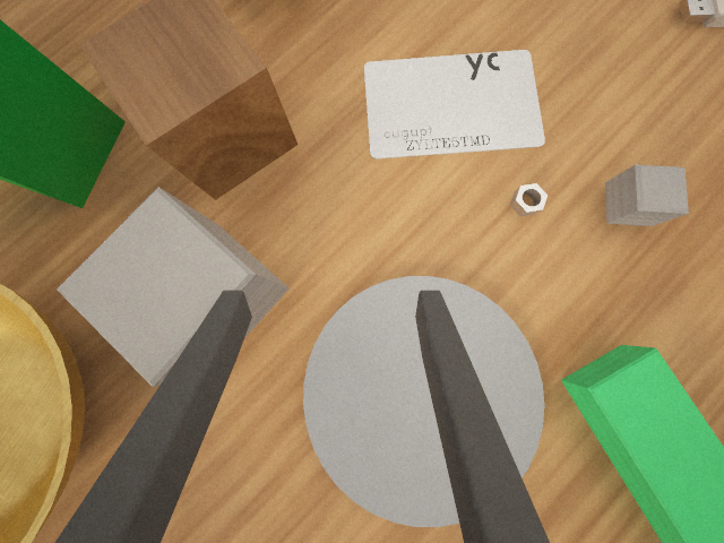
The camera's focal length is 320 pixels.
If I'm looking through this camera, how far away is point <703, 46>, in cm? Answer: 16.3 cm from the camera.
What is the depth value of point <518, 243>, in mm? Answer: Approximately 150 mm.
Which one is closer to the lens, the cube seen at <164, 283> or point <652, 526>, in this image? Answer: The cube seen at <164, 283> is closer to the camera.
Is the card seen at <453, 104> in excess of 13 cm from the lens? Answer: yes
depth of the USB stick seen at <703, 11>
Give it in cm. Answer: Around 15.9 cm.
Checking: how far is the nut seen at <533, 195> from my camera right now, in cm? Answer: That's 15.1 cm.
